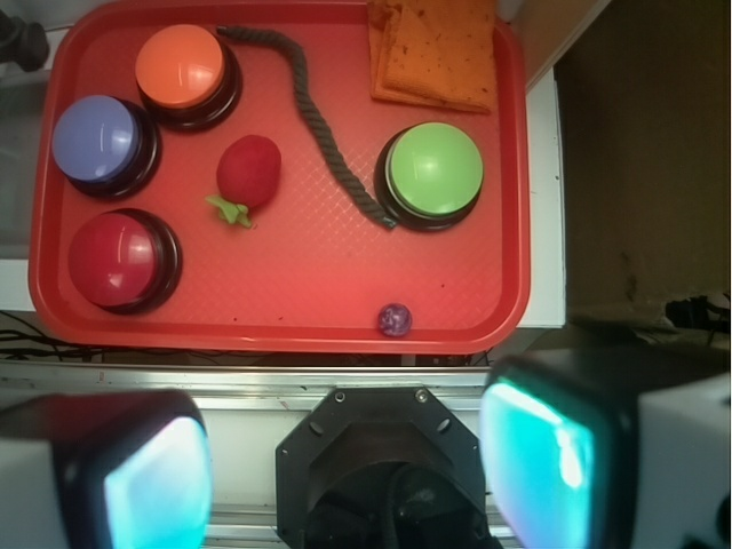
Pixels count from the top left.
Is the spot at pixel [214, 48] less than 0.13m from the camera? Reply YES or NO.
NO
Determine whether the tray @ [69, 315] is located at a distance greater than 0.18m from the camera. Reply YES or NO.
YES
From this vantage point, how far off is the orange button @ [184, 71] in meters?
0.278m
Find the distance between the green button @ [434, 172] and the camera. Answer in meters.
0.276m
